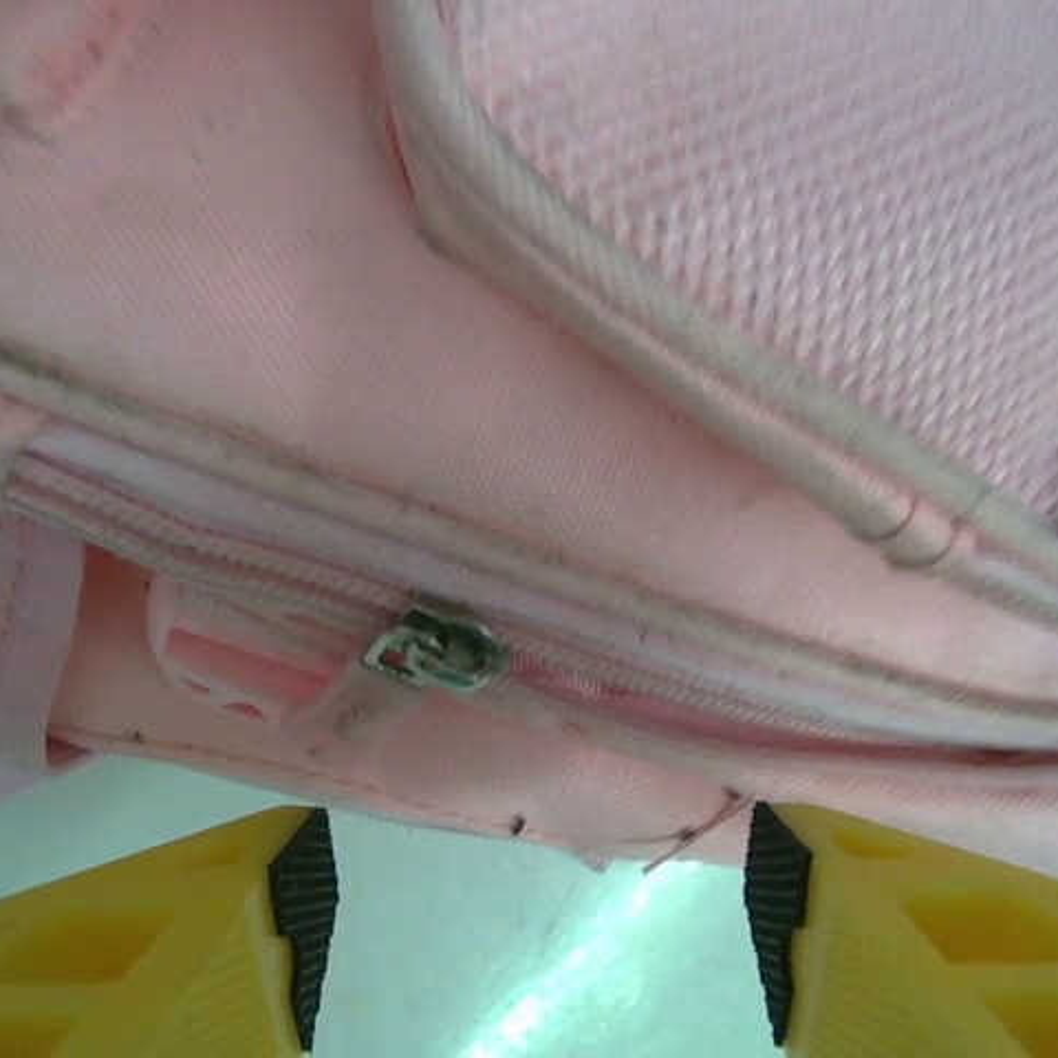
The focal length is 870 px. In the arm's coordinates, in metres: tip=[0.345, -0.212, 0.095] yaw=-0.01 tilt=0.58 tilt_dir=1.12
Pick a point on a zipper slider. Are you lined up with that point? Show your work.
Zipper slider: at (435, 644)
Spot straight below the gripper: (486, 791)
Gap right in the image ≈ -0.010 m
Gap up in the image ≈ 0.022 m
Image right, in the arm's axes = (cos(yaw), sin(yaw)) = (cos(-0.01), sin(-0.01)) = (1.000, -0.010)
Image up, in the arm's axes = (-sin(yaw), cos(yaw)) = (0.010, 1.000)
Move = gap right × image right + gap up × image up = -0.010 × (1.000, -0.010) + 0.022 × (0.010, 1.000) = (-0.010, 0.022) m
New position = tip + move = (0.345, -0.212) + (-0.010, 0.022) = (0.335, -0.190) m
Distance to move = √((-0.010)² + 0.022²) = 0.024 m
Lined up (within 0.02 m)? 0.024 ≥ 0.02, so no
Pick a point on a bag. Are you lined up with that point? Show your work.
Bag: at (574, 424)
Spot straight below the gripper: (486, 791)
Gap right in the image ≈ 0.003 m
Gap up in the image ≈ 0.045 m
Image right, in the arm's axes = (cos(yaw), sin(yaw)) = (cos(-0.01), sin(-0.01)) = (1.000, -0.010)
Image up, in the arm's axes = (-sin(yaw), cos(yaw)) = (0.010, 1.000)
Move = gap right × image right + gap up × image up = 0.003 × (1.000, -0.010) + 0.045 × (0.010, 1.000) = (0.003, 0.045) m
New position = tip + move = (0.345, -0.212) + (0.003, 0.045) = (0.348, -0.167) m
Distance to move = √(0.003² + 0.045²) = 0.045 m
Lined up (within 0.02 m)? 0.045 ≥ 0.02, so no
